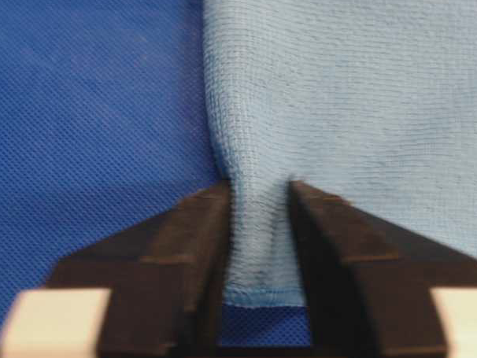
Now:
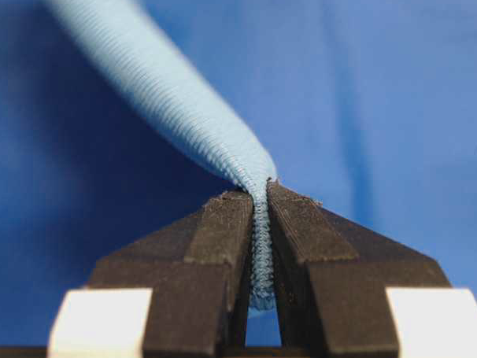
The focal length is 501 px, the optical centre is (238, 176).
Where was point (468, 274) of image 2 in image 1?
out of view
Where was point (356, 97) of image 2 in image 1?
out of view
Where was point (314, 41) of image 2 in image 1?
out of view
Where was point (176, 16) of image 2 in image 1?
out of view
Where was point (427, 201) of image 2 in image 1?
out of view
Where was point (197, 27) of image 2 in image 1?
out of view
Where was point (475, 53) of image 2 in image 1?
out of view
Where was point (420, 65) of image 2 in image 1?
out of view
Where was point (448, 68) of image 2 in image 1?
out of view
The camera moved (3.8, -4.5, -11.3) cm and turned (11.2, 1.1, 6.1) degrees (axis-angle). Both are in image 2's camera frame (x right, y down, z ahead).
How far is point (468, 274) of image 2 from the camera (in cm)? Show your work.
In image 1: out of view, so can't triangulate
Estimated depth ≈ 28.0 cm
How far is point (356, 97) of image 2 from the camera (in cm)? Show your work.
In image 1: out of view, so can't triangulate
Estimated depth ≈ 31.6 cm
